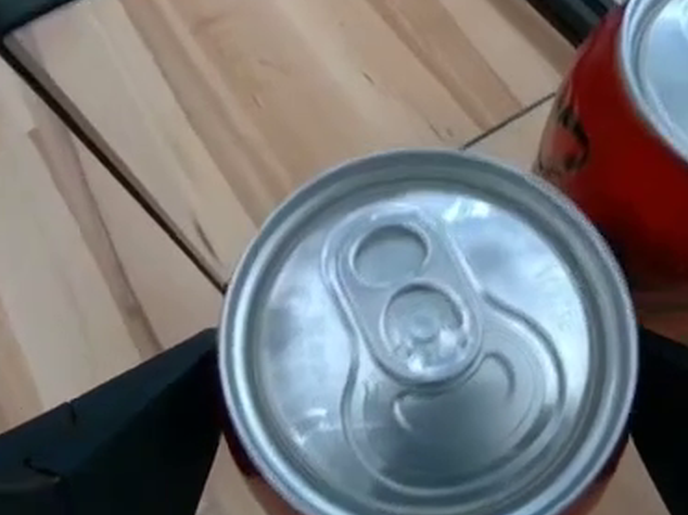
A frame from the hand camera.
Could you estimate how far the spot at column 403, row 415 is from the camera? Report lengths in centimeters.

About 7.7 cm.

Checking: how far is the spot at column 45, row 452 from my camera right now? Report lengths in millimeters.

65 mm or so.

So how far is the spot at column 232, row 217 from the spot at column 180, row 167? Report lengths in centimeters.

The distance is about 3.9 cm.

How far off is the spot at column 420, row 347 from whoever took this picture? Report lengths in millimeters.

Somewhere near 79 mm.

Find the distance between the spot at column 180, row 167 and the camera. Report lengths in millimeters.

Maybe 289 mm.

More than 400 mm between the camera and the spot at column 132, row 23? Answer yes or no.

No.

